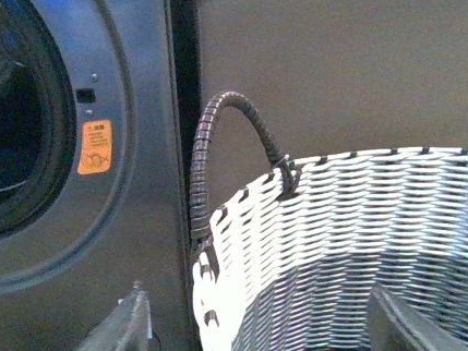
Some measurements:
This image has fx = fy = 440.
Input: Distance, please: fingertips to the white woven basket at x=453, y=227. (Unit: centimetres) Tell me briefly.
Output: Around 42.4 centimetres, I'd say.
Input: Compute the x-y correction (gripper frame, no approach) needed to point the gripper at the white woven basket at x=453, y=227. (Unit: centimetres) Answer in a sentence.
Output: Go 24.2 centimetres right and 18.0 centimetres down.
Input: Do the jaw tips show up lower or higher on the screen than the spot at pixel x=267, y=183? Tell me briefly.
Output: In the shot, the jaw tips appear lower than the spot at pixel x=267, y=183.
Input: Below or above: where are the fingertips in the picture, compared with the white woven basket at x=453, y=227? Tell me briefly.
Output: The fingertips appear below the white woven basket at x=453, y=227 in the picture.
